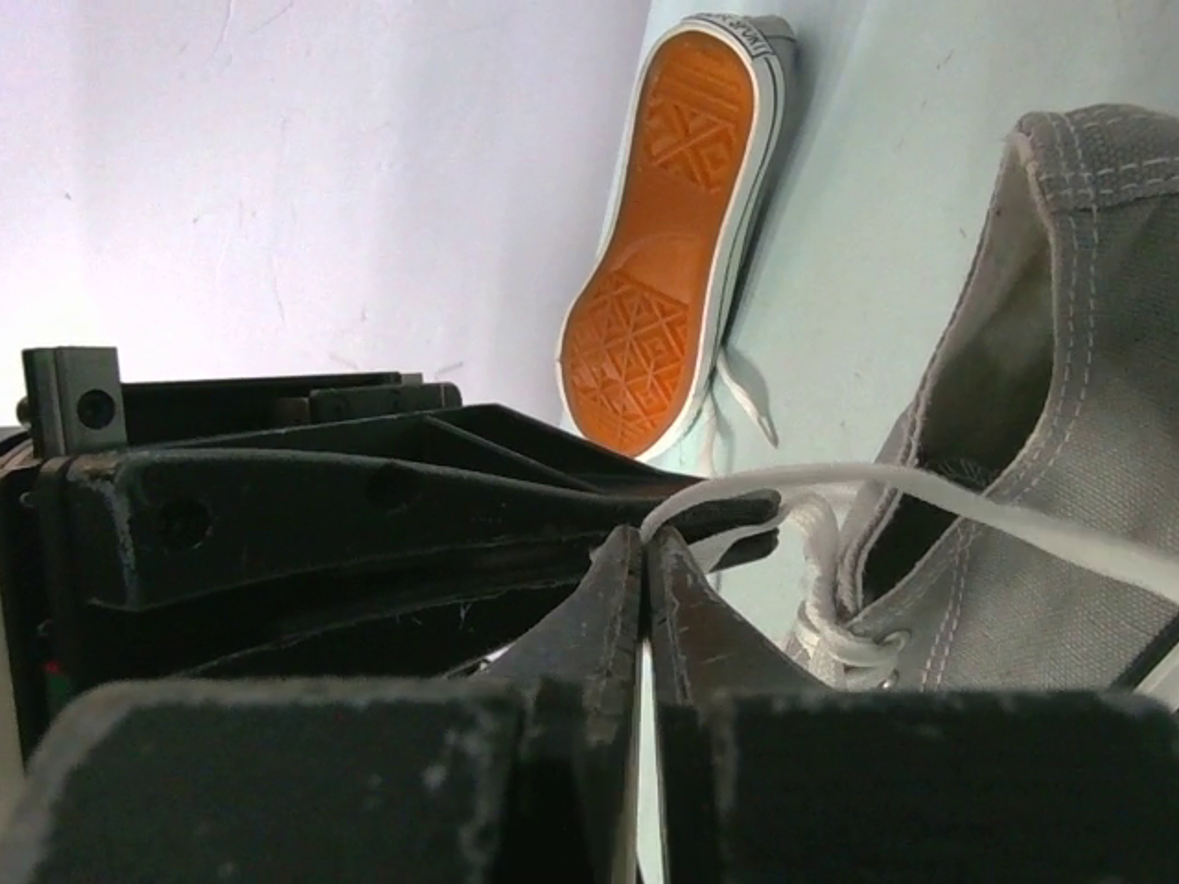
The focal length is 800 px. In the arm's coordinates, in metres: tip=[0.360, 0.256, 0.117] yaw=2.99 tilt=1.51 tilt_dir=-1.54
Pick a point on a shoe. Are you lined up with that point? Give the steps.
Shoe: at (1159, 422)
Spot straight below the gripper: (643, 538)
Error right in the picture ~ 0.056 m
Error up in the picture ~ 0.007 m
Picture right, in the arm's axes = (cos(yaw), sin(yaw)) = (cos(2.99), sin(2.99)) = (-0.989, 0.151)
Picture up, in the arm's axes = (-sin(yaw), cos(yaw)) = (-0.151, -0.989)
Move = error right * picture right + error up * picture up = 0.056 * (-0.989, 0.151) + 0.007 * (-0.151, -0.989) = (-0.056, 0.002) m
Goal = tip + move = (0.360, 0.256) + (-0.056, 0.002) = (0.304, 0.258) m
Distance to move = sqrt((-0.056)**2 + 0.002**2) = 0.056 m
Lined up (within 0.02 m)? 0.056 >= 0.02, so no
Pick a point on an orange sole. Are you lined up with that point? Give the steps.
Orange sole: at (638, 314)
Spot straight below the gripper: (643, 538)
Error right in the picture ~ -0.178 m
Error up in the picture ~ 0.196 m
Picture right, in the arm's axes = (cos(yaw), sin(yaw)) = (cos(2.99), sin(2.99)) = (-0.989, 0.151)
Picture up, in the arm's axes = (-sin(yaw), cos(yaw)) = (-0.151, -0.989)
Move = error right * picture right + error up * picture up = -0.178 * (-0.989, 0.151) + 0.196 * (-0.151, -0.989) = (0.146, -0.221) m
Goal = tip + move = (0.360, 0.256) + (0.146, -0.221) = (0.506, 0.035) m
Distance to move = sqrt(0.146**2 + (-0.221)**2) = 0.265 m
Lined up (within 0.02 m)? 0.265 >= 0.02, so no
